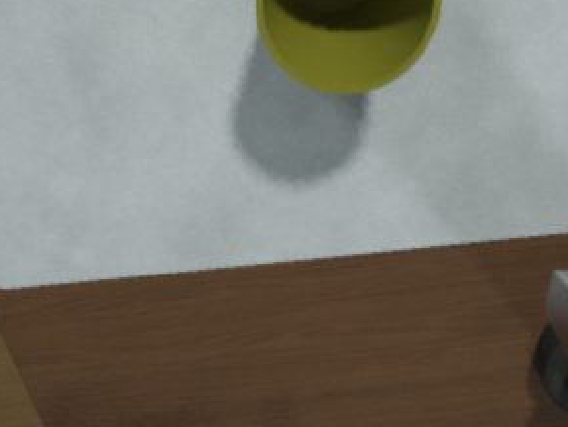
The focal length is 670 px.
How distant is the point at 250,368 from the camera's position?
438 mm

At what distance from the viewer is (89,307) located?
411mm

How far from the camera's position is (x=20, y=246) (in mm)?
386

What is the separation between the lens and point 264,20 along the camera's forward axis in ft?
0.800
